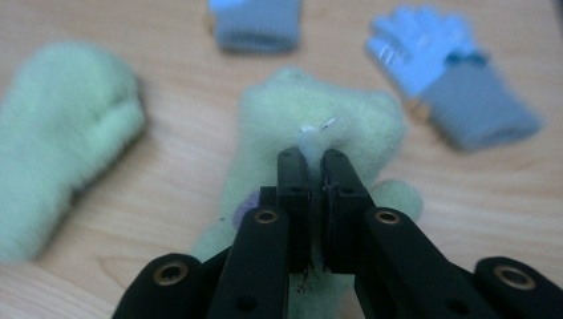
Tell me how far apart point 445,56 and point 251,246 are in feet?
0.660

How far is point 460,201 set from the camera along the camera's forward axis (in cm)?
15.4

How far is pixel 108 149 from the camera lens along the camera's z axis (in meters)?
0.144

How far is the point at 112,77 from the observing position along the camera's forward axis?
0.155 m

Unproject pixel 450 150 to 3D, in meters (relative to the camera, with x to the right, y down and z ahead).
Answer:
(0.100, -0.005, 0.170)

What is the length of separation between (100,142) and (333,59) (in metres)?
0.157

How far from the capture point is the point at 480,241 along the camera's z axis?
0.143 meters

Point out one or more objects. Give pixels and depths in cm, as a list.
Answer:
- fleece [316,160]: 9.3 cm

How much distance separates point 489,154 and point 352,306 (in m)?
0.127

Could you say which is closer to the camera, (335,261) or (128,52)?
(335,261)

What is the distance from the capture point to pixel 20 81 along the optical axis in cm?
15.7

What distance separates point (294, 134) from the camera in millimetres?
91

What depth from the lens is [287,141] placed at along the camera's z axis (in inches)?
3.65

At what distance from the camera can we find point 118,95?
15.4cm

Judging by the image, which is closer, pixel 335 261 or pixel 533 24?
pixel 335 261

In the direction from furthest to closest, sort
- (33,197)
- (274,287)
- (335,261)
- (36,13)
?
(36,13)
(33,197)
(335,261)
(274,287)

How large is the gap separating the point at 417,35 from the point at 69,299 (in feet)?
0.850

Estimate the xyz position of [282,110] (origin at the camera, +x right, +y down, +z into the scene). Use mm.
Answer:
(0, -15, 92)
